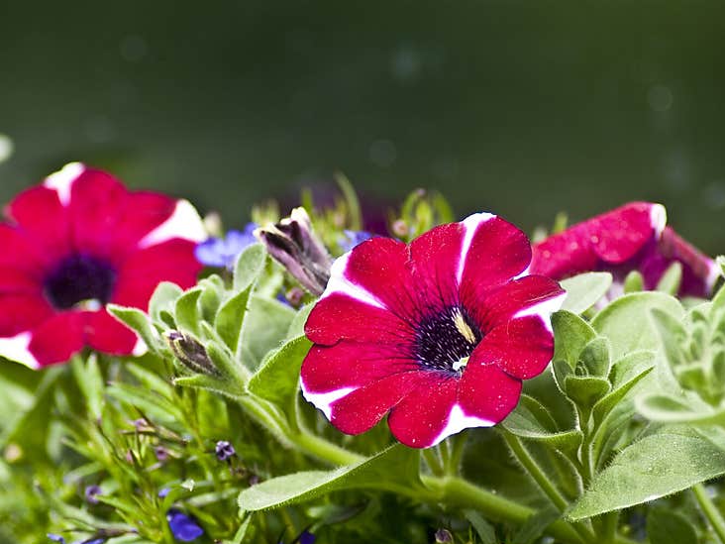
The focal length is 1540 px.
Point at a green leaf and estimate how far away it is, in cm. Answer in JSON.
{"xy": [342, 478], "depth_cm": 33.7}
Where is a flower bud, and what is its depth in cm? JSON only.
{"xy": [298, 250], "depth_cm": 37.0}
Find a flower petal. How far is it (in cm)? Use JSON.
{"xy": [598, 241], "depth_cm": 40.6}
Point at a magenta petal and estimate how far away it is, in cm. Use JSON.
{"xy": [351, 365], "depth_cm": 33.2}
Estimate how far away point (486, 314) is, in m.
0.334
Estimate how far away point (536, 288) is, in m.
0.328
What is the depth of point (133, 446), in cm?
41.3
